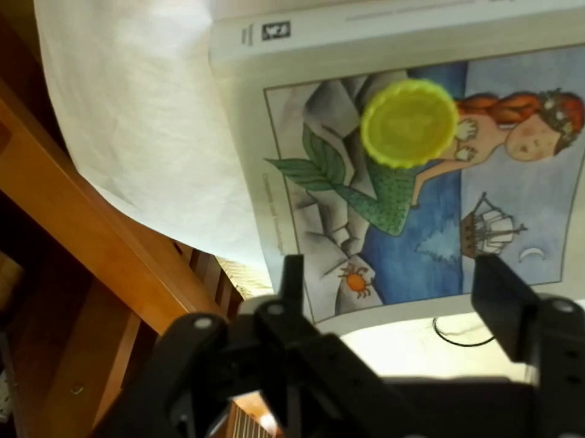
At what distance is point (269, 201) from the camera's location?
0.572ft

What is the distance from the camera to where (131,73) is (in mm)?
161

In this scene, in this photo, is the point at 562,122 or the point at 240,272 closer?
the point at 562,122

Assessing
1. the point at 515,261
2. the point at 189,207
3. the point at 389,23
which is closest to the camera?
the point at 389,23

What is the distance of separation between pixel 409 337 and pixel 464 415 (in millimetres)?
663

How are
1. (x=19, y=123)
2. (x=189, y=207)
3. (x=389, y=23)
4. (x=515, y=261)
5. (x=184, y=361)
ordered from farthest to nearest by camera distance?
(x=19, y=123) → (x=189, y=207) → (x=515, y=261) → (x=389, y=23) → (x=184, y=361)

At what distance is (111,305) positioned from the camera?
52.1cm

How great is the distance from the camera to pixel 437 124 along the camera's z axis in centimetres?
14.7

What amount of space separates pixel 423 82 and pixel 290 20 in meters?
0.05

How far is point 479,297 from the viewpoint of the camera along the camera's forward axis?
0.16 m

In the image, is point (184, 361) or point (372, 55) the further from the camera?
point (372, 55)

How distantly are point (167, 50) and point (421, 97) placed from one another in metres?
0.08

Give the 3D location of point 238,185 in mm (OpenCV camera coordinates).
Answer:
(-25, -15, 206)

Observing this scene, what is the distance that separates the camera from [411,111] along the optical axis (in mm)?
145

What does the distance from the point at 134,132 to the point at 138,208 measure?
2.72 inches

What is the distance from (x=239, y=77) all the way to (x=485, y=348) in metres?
0.72

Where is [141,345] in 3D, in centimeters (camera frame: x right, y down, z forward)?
(-19.0, 15.9, 56.9)

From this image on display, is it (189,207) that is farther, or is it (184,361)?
(189,207)

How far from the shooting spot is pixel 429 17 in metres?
0.13

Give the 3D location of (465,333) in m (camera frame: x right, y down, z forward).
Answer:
(0.267, 0.177, 0.680)

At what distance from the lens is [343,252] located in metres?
0.19

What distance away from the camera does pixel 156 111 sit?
0.17 metres

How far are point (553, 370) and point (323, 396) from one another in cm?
4.7
